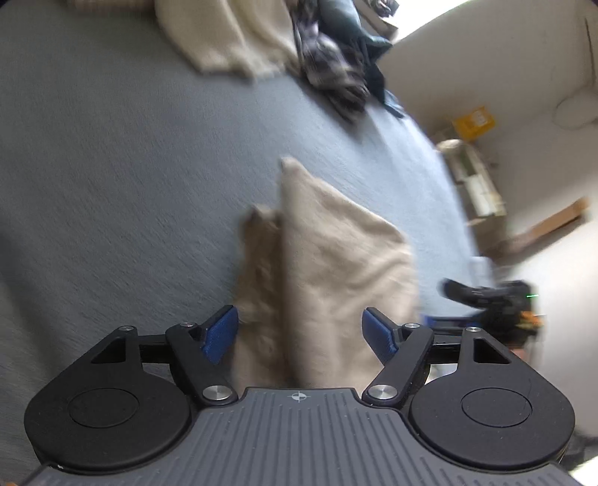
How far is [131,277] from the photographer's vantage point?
133mm

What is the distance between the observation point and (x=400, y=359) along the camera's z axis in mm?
77

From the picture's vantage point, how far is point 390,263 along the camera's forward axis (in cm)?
25.2

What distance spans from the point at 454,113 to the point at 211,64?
202.6 centimetres

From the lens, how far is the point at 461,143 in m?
1.604

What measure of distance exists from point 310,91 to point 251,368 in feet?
1.308

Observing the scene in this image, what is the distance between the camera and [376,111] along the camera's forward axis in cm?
66.3

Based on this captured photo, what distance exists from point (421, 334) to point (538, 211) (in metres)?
2.143

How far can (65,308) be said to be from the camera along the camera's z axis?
3.95 inches

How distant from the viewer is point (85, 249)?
0.387 feet

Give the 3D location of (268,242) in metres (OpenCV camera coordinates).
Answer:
(-0.020, -0.003, 0.177)

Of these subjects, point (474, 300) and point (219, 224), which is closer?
point (219, 224)

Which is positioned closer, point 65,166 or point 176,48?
point 65,166

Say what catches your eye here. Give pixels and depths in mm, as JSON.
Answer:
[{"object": "beige garment", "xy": [336, 269], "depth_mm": 180}]

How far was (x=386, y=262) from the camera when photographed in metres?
0.247

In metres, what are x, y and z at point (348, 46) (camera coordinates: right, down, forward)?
(0.089, -0.371, 0.418)

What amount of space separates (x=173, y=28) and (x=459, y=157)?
189.7 centimetres

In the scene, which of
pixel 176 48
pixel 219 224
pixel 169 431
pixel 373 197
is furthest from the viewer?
pixel 373 197
